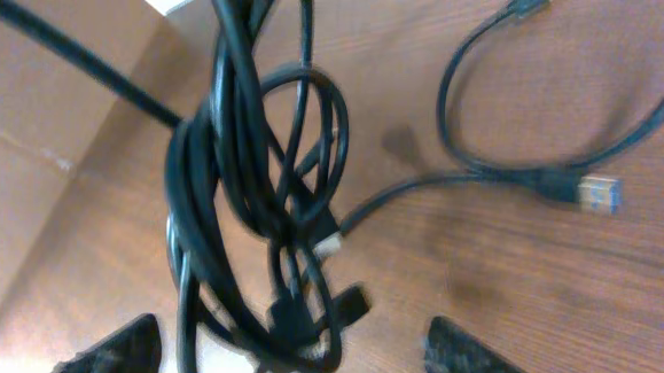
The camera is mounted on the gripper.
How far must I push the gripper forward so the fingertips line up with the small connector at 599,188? Along where the gripper points, the separation between its tips and the small connector at 599,188 is 3.6 inches.
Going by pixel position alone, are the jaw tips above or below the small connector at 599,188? In the picture, the jaw tips are below the small connector at 599,188.
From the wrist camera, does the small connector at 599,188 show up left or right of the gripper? In this image, the small connector at 599,188 sits on the gripper's right.
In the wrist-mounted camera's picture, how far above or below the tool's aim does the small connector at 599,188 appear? In the tool frame, the up-or-down offset from the tool line to the small connector at 599,188 is 0.2 inches up.
